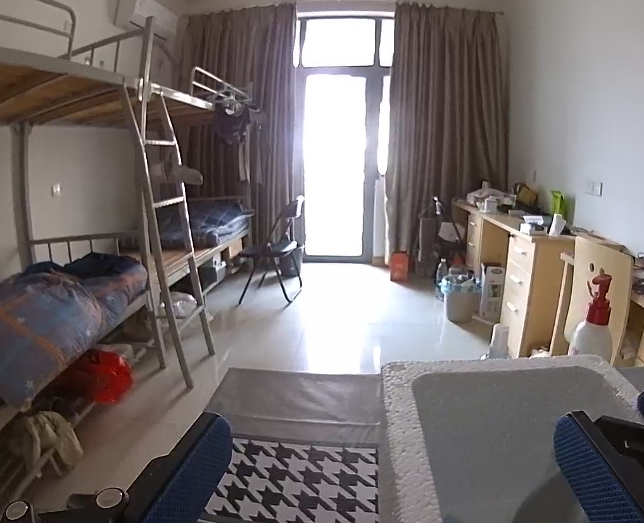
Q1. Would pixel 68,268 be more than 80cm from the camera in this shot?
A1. yes

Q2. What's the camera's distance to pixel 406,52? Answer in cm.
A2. 335.9cm

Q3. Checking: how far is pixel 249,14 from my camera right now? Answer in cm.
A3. 341.0cm

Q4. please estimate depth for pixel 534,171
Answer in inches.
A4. 111.7in

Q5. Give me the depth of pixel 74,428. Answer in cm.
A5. 139.8cm

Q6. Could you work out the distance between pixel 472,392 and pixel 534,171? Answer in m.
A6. 3.192m

